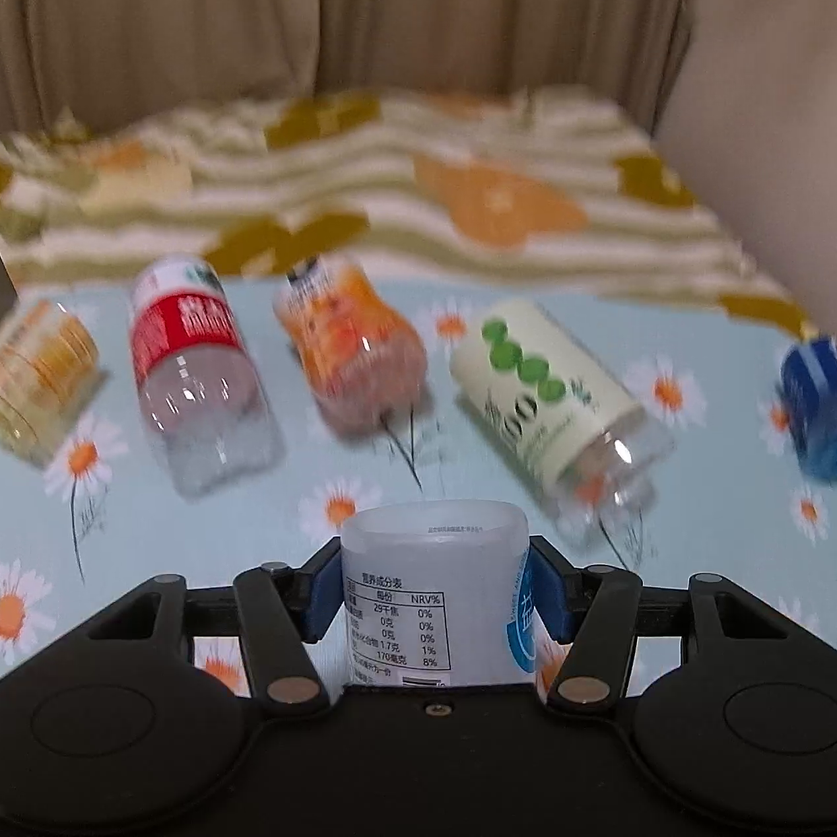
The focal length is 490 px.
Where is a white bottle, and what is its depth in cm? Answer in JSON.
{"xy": [436, 573], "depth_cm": 11.9}
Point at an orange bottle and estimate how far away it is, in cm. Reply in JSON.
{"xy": [350, 347], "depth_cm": 22.9}
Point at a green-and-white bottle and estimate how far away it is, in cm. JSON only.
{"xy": [547, 388], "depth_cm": 22.0}
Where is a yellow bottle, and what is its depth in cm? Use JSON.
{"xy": [32, 381], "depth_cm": 21.1}
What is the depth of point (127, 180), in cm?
71.5
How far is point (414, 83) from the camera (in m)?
1.092
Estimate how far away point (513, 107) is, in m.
1.066
